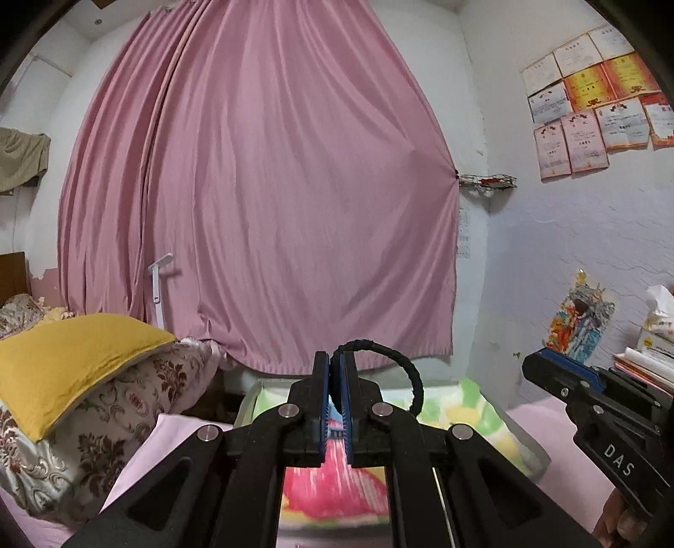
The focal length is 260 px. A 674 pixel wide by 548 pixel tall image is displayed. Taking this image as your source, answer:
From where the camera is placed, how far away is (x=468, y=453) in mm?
56

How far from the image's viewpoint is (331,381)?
11.4cm

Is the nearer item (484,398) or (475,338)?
(484,398)

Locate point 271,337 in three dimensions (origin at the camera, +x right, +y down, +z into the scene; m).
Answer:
(-0.303, 0.213, 1.233)

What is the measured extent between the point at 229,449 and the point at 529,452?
340mm

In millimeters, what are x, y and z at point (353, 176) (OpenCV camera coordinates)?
(94, -541, 1106)

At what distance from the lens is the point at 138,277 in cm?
103.1

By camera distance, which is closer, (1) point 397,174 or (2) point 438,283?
(1) point 397,174

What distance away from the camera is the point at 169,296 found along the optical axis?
1.13 metres

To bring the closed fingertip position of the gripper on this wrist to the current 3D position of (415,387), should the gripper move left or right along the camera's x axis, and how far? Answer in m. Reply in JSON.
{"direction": "right", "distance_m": 0.047}

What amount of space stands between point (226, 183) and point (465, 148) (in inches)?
50.45

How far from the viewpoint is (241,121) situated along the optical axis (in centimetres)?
102.1

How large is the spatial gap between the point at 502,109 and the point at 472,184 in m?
0.53

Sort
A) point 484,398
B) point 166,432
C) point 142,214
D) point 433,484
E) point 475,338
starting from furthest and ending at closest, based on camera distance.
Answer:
point 475,338, point 142,214, point 484,398, point 166,432, point 433,484

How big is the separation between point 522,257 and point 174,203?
1719mm

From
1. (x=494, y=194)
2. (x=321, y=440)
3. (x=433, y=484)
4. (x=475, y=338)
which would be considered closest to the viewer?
(x=433, y=484)

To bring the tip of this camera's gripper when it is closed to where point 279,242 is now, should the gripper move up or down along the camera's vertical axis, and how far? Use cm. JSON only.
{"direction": "up", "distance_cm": 27.5}

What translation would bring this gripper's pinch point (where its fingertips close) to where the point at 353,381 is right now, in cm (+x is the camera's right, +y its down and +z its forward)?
(0.8, -0.2, -3.6)

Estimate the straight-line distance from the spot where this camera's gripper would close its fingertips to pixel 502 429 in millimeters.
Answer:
312

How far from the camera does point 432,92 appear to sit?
1072 mm

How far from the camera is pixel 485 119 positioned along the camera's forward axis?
111.3 centimetres

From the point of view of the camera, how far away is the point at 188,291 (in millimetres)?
1151

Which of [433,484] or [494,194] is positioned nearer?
[433,484]

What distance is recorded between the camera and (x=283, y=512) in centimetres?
16.1

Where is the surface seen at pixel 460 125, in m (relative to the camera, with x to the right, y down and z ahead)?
(0.728, -0.967, 1.123)

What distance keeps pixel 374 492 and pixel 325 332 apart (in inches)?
41.37

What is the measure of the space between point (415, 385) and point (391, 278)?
1113 mm
